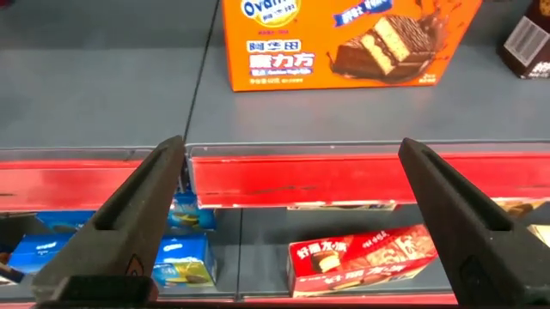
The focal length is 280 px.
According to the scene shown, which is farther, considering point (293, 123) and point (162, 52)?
point (162, 52)

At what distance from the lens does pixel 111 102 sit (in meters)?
0.236

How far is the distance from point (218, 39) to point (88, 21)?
0.156 metres

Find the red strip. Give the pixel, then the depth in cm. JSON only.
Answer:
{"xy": [292, 175], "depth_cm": 20.7}

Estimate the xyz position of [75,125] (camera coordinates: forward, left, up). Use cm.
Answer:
(22.0, 15.5, 2.1)

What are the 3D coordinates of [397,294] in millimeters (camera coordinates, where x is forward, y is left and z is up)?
(520, -231, -264)

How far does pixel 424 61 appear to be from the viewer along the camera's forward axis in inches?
8.95

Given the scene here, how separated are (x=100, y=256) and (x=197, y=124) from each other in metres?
0.161

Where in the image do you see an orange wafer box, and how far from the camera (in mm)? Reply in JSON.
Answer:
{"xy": [343, 39], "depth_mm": 211}

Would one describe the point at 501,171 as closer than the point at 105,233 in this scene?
No

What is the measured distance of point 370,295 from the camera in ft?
1.694

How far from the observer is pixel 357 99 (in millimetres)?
236

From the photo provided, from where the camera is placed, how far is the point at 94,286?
5.9 centimetres

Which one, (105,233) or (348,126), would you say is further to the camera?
(348,126)

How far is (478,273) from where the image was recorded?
7.6cm

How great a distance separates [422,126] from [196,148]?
0.563ft

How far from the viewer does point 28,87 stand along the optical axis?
24.8 centimetres

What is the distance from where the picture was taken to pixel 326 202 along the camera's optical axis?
8.61 inches

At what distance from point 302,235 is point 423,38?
17.85 inches
